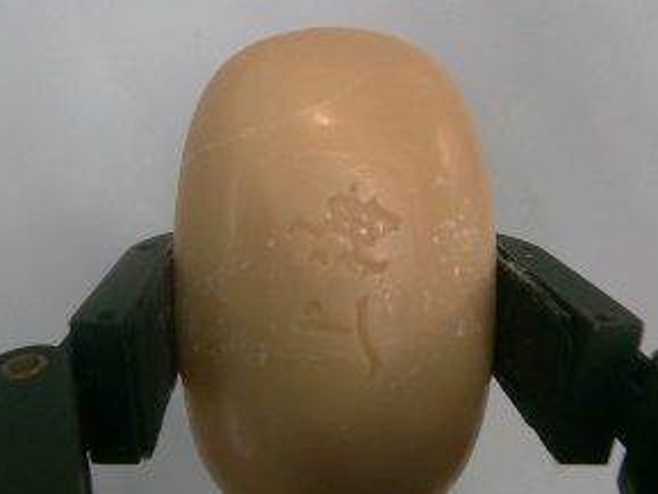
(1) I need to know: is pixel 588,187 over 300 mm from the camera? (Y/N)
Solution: N.
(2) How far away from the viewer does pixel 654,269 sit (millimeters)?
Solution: Around 167 mm.
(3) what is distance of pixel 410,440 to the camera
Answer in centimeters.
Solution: Around 7.4 cm.
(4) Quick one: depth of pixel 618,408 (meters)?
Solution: Around 0.071 m.
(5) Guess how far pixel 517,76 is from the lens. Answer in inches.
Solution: Around 6.3 in.
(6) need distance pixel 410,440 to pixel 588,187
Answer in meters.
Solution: Around 0.124 m.
